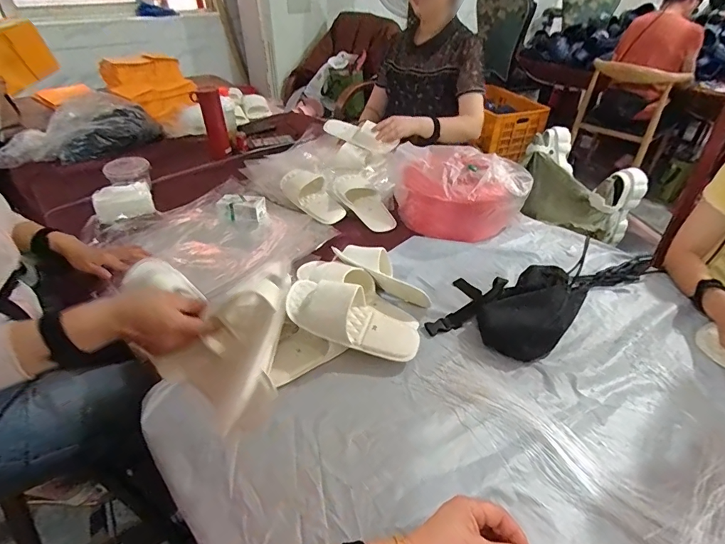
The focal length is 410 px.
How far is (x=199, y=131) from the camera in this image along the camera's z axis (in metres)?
1.52

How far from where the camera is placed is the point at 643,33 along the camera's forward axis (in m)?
2.09

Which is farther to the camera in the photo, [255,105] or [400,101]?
[255,105]

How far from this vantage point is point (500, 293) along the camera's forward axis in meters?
0.77

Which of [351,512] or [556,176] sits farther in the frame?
[556,176]

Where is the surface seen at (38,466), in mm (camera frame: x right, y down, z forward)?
(-542, 325, 689)

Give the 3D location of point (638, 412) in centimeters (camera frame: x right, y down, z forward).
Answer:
(40.9, 20.8, 60.9)

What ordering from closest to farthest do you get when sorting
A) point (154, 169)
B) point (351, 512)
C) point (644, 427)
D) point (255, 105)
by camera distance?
point (351, 512)
point (644, 427)
point (154, 169)
point (255, 105)

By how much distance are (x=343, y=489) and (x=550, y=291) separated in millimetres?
470

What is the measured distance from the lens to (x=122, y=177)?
109.9 cm

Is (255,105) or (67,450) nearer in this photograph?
(67,450)

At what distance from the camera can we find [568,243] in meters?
0.96

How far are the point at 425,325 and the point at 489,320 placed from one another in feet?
0.37

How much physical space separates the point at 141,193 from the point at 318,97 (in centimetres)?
163.0

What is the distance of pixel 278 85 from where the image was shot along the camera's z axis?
8.812 ft

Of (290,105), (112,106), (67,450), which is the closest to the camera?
(67,450)

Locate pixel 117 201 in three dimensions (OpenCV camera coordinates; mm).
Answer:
(-612, -177, 1031)

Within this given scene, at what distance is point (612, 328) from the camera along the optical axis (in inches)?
29.32

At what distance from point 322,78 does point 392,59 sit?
3.192 ft

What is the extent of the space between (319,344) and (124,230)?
644mm

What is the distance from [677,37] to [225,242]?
2.38 metres

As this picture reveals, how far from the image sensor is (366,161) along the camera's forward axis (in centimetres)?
124.4

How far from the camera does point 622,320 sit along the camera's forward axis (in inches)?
29.88
